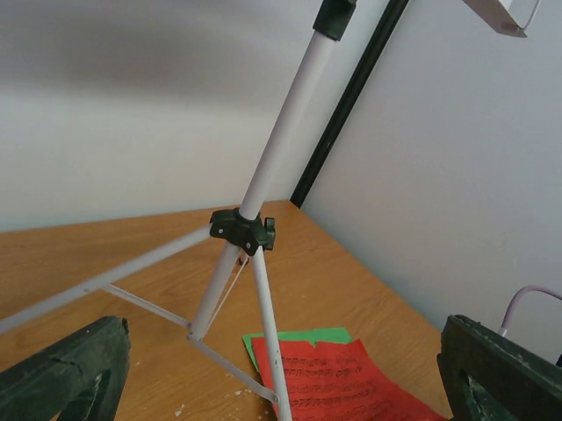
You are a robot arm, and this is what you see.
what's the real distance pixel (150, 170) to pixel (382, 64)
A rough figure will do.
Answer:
60 cm
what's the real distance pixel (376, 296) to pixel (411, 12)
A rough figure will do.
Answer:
65 cm
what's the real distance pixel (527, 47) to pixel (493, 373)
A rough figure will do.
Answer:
79 cm
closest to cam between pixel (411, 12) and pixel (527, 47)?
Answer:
pixel (527, 47)
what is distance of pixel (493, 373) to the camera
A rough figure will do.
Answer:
7 cm
